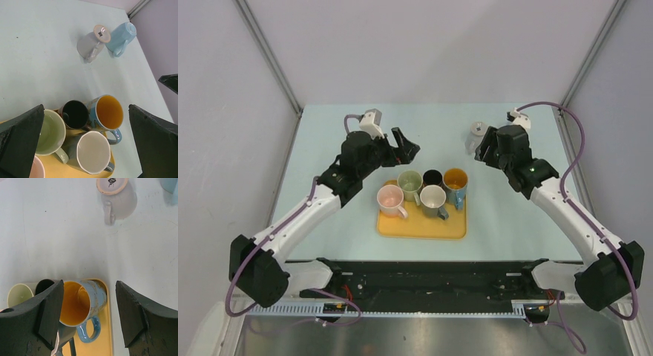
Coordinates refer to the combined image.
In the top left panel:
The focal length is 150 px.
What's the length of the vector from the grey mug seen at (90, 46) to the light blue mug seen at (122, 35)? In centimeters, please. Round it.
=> 15 cm.
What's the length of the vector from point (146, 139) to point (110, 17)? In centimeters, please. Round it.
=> 68 cm.
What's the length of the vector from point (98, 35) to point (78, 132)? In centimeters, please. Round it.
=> 29 cm.
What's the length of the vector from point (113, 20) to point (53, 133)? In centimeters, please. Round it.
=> 58 cm.
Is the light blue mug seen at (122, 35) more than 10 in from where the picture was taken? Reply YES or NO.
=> YES.
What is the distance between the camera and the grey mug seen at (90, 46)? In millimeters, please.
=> 469 mm.
